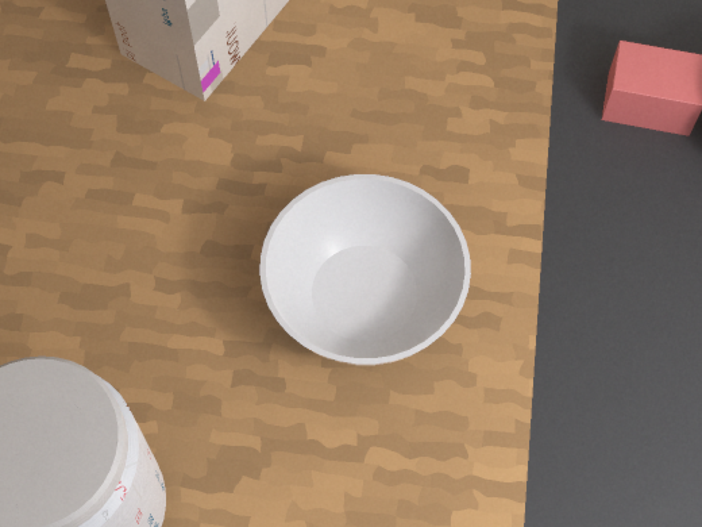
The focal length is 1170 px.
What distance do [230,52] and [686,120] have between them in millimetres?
269

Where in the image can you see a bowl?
(365,269)

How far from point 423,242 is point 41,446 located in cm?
24.3

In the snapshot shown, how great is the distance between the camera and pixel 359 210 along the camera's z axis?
647mm

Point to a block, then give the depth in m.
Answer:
(655, 88), 0.666 m

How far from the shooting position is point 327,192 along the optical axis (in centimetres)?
63.6

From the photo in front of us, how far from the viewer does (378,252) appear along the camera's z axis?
0.652 metres

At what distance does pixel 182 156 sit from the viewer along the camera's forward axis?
0.684m

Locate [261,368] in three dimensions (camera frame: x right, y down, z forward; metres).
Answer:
(-0.048, 0.056, 0.627)

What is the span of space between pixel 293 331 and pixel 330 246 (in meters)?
0.073

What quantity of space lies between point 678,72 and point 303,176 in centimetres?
22.2

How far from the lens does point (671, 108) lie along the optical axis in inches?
26.40

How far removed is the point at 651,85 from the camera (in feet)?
2.189

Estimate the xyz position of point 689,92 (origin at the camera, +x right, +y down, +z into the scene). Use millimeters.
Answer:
(191, -97, 665)

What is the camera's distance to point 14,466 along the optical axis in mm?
488

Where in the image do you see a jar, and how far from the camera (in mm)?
[51,470], 488 mm

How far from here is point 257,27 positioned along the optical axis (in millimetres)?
712
